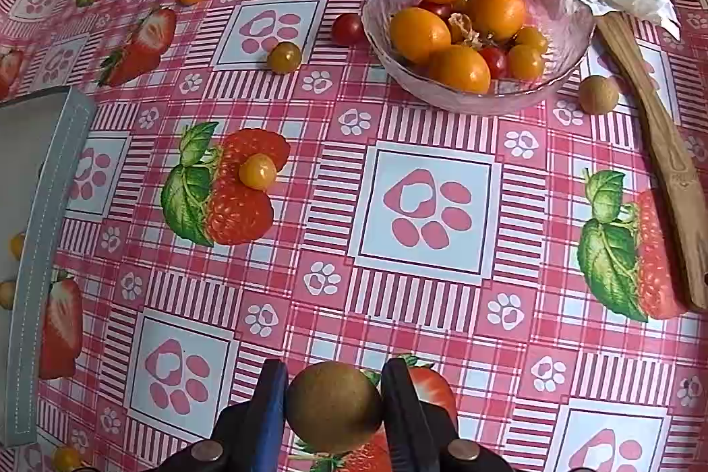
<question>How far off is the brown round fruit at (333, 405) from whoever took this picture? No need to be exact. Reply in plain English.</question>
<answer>The estimated depth of the brown round fruit at (333, 405) from the camera is 10 cm.</answer>
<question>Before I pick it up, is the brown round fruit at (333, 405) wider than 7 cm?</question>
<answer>no</answer>
